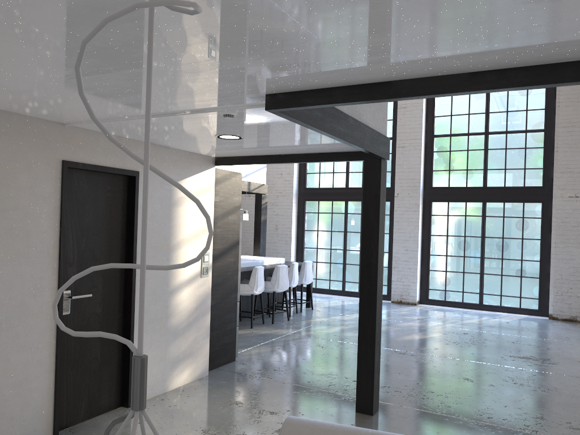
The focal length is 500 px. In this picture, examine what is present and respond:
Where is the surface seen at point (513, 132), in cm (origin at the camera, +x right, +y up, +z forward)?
(445, 185, 1001)

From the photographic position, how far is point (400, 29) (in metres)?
1.72

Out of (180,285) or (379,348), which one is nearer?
(379,348)

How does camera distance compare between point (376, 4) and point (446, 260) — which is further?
point (446, 260)

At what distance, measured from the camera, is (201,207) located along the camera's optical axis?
0.44 metres

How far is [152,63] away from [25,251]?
3482mm

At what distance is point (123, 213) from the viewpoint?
426 centimetres

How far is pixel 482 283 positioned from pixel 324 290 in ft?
11.5

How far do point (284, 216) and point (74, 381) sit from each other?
8492 millimetres

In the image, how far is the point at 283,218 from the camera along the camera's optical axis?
39.7 feet

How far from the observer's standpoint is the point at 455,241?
10527 mm

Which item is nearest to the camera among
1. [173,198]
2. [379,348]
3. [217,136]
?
[217,136]

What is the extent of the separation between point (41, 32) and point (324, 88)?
1.25 meters

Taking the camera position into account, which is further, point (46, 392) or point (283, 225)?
point (283, 225)

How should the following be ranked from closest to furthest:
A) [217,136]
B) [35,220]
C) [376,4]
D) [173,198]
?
[376,4]
[35,220]
[217,136]
[173,198]

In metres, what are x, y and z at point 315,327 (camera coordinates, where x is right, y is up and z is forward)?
(0.40, -1.61, 7.91)

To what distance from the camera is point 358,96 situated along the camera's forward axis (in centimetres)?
240

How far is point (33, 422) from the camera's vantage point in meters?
3.51

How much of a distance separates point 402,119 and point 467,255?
10.4ft

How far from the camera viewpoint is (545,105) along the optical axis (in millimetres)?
9712

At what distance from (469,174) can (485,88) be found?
8791 millimetres

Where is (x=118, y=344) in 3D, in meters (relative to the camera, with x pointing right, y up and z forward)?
(-1.45, -1.01, 4.24)

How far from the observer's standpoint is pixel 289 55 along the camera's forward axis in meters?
2.02
